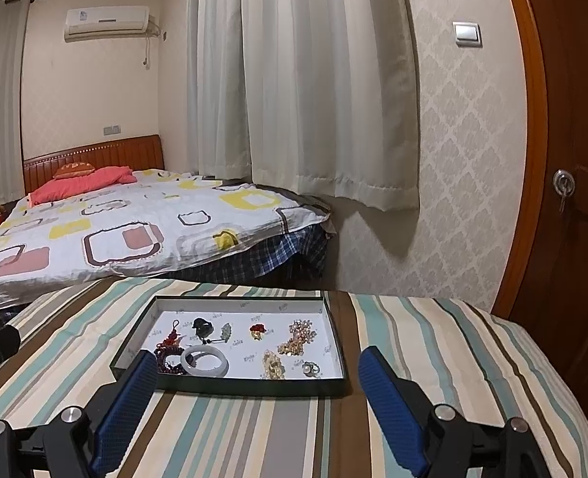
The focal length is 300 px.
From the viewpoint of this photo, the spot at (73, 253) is 0.706 meters away.
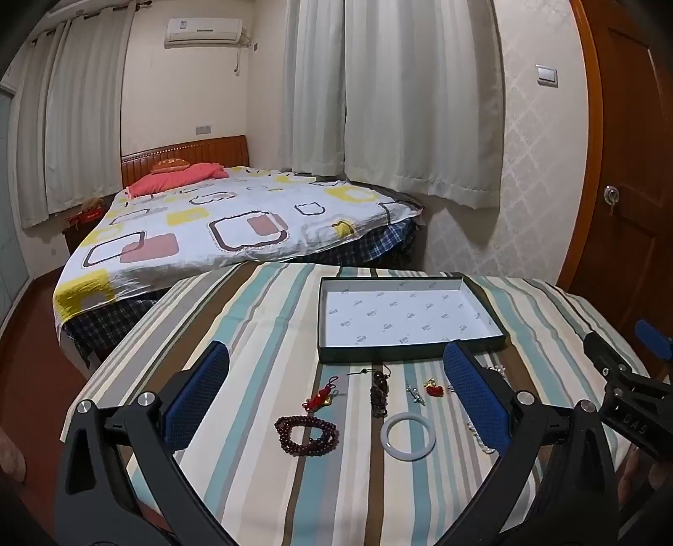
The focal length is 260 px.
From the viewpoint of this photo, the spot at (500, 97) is 0.677 meters away.
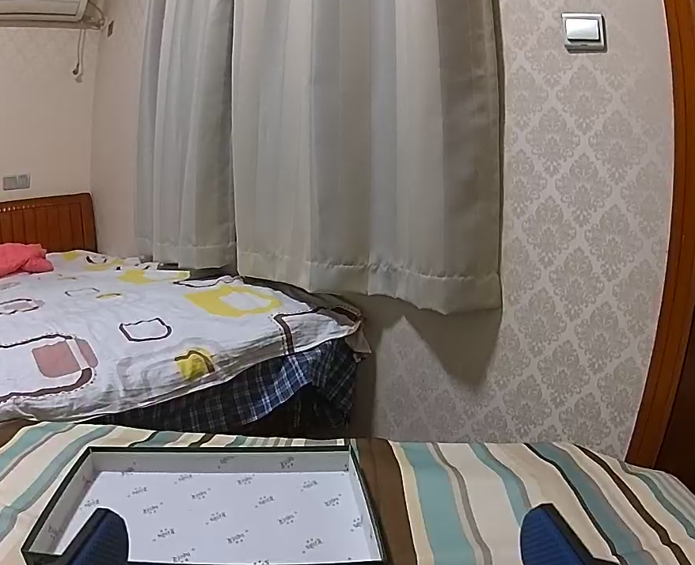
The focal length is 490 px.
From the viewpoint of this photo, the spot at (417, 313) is 1.144 meters away.
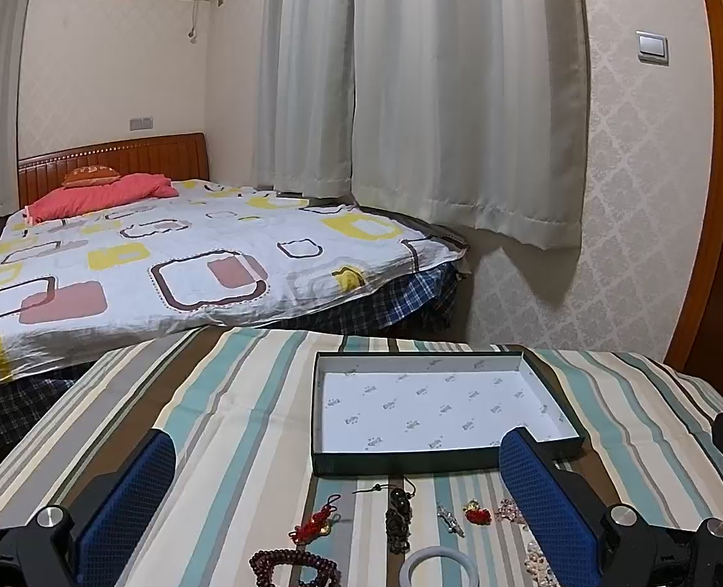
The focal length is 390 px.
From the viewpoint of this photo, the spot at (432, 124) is 1.082 meters away.
